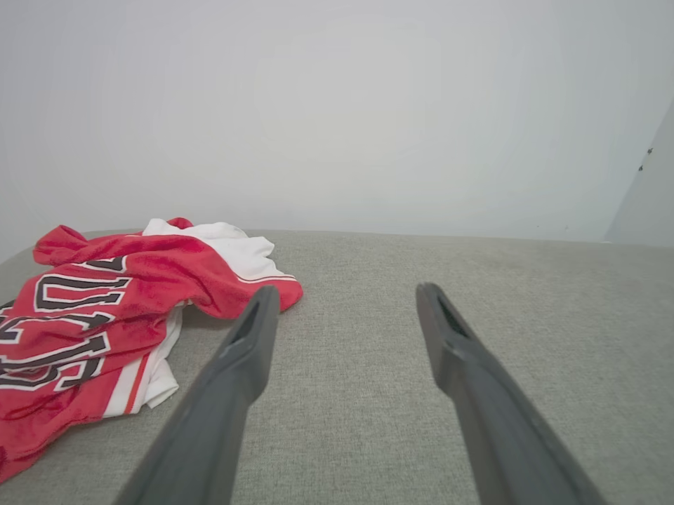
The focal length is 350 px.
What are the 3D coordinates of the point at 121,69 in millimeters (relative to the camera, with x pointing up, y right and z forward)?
(265, -313, 487)

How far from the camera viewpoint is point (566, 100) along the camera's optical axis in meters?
0.574

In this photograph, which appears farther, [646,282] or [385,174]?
[385,174]

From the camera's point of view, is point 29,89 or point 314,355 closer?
point 314,355

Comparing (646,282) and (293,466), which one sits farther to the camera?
(646,282)

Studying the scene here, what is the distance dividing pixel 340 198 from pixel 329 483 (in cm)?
48.0

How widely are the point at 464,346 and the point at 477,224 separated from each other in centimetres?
65.1

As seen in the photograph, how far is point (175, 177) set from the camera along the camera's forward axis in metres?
0.573

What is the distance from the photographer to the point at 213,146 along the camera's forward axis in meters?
0.554

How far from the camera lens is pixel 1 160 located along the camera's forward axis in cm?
53.5

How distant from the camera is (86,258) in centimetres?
25.1

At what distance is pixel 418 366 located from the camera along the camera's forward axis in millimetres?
264

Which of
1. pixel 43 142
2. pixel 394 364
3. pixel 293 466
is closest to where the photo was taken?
pixel 293 466

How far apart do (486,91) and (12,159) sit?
776 mm

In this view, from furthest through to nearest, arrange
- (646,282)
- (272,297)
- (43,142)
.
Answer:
(43,142) → (646,282) → (272,297)

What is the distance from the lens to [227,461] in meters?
0.067

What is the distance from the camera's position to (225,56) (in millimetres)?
491

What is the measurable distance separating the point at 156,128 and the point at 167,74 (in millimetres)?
84

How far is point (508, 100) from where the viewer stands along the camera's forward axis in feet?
1.849

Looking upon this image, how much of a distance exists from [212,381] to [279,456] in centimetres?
16.2

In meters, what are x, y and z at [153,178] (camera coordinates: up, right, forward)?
(0.123, -0.305, 0.571)

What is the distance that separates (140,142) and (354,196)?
35.7 cm

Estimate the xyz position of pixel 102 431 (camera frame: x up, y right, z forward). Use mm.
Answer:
(-111, -145, 214)
